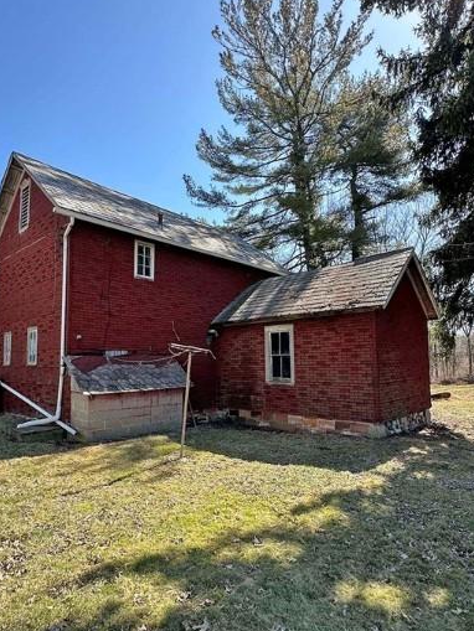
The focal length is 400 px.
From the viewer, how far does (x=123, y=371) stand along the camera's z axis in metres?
10.1

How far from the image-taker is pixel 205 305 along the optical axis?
43.4ft

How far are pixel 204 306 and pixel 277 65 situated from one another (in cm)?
1363

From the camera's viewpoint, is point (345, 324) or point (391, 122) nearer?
point (345, 324)

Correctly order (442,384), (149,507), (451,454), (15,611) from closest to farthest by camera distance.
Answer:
(15,611) < (149,507) < (451,454) < (442,384)

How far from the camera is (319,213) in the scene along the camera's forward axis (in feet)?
68.0

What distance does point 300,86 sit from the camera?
20.2m

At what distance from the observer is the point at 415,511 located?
5135 millimetres

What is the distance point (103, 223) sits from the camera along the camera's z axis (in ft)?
33.7

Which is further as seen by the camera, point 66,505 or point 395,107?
point 395,107

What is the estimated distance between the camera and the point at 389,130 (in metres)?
19.7

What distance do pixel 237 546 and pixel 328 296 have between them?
8020mm

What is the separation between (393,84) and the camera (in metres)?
14.4

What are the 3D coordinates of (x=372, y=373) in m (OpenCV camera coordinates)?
(3.15, 1.41, 9.63)

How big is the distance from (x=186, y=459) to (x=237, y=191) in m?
16.6

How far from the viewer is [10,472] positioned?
20.5 ft

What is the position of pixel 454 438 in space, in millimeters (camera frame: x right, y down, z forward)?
(5337, 3074, 10174)

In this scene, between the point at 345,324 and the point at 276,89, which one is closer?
the point at 345,324

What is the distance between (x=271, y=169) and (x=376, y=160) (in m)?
4.98

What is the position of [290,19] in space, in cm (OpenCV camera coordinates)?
(233, -1325, 1929)

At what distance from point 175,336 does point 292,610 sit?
9613 millimetres

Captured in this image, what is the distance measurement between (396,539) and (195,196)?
64.7 ft

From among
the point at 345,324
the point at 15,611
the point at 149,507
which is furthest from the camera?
the point at 345,324
